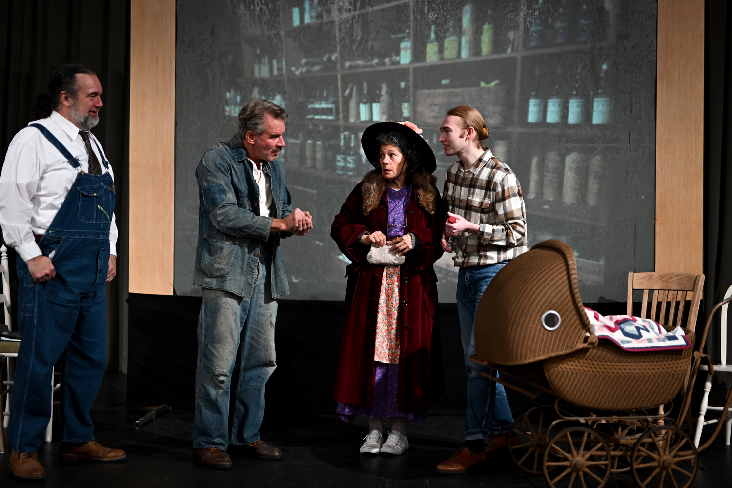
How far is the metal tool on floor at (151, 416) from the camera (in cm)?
369.7
